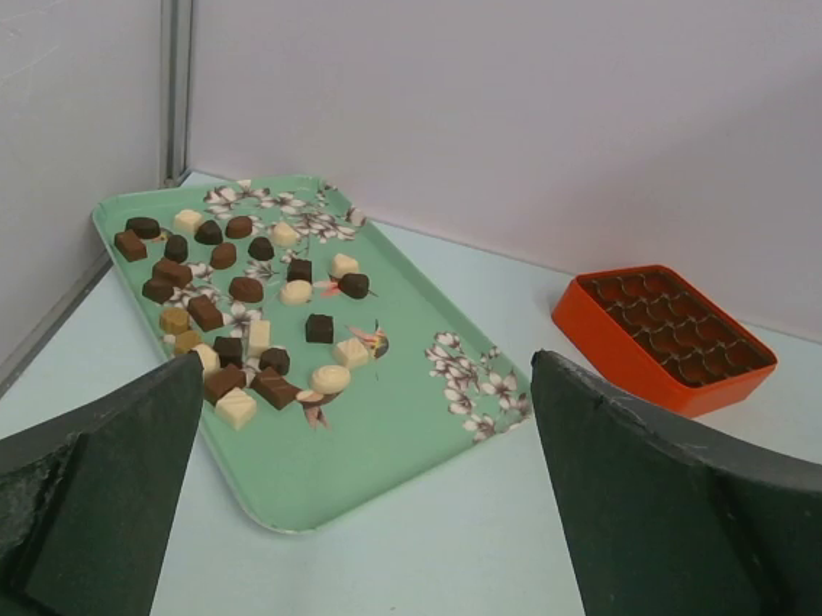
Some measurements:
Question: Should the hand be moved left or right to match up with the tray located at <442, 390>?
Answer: Right, judging by the image.

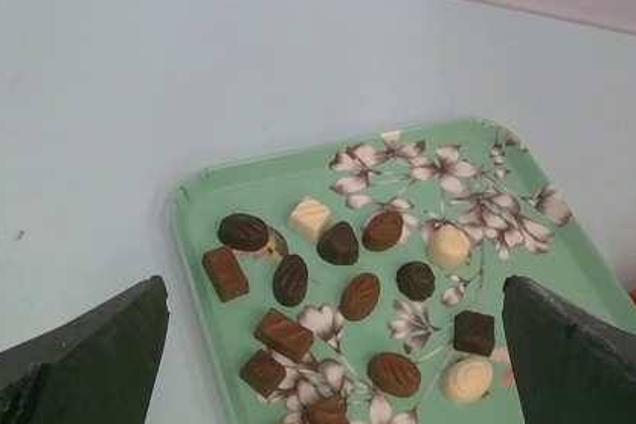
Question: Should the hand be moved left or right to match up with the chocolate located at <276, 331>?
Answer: Left, judging by the image.

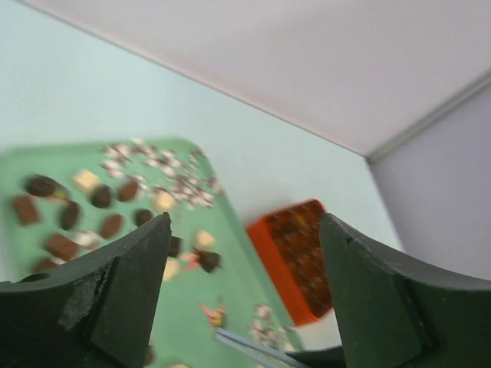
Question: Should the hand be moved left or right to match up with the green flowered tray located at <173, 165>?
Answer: Left, judging by the image.

